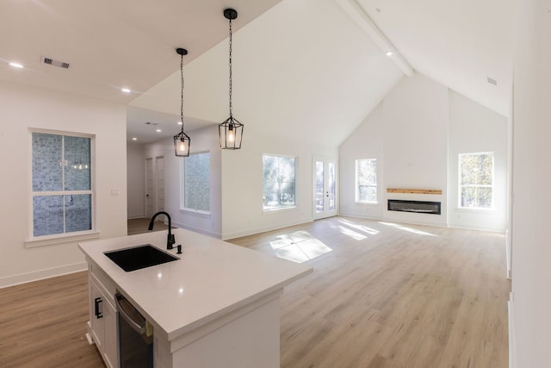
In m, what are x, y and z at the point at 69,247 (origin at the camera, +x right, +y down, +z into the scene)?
(-3.15, 0.97, 3.93)

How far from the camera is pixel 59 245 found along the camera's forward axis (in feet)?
12.6

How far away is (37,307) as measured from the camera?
2914mm

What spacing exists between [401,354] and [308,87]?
5.21 metres

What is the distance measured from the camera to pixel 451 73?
523cm

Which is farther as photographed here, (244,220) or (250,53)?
(244,220)

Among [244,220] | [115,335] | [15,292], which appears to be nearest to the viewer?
[115,335]

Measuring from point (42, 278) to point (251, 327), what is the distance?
396 centimetres

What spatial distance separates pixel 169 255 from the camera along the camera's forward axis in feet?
6.62

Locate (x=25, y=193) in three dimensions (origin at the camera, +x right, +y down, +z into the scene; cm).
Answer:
(-347, 13, 356)

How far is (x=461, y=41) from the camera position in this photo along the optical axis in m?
3.36

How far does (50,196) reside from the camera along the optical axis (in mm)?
3863

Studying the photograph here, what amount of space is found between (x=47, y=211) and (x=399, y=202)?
333 inches

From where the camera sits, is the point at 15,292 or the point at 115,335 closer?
the point at 115,335

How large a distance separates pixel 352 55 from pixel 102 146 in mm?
5217

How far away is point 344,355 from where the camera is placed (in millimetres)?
2107

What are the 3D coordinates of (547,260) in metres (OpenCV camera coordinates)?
(0.72, 0.20, 0.68)

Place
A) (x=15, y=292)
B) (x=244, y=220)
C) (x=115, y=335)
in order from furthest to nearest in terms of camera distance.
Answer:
(x=244, y=220) > (x=15, y=292) > (x=115, y=335)

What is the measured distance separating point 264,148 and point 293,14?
10.6 feet

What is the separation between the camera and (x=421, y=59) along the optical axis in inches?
220

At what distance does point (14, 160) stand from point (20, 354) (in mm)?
2601

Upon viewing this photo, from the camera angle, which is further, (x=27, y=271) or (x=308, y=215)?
(x=308, y=215)

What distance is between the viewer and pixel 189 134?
6.73 metres
